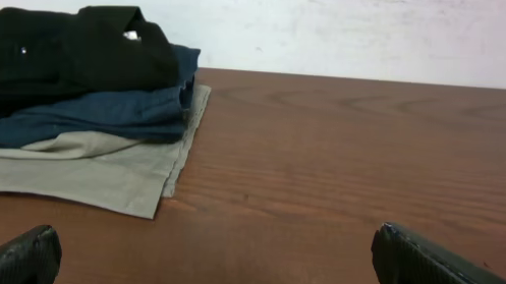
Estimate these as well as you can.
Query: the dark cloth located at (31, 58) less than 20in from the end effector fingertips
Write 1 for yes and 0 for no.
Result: 1
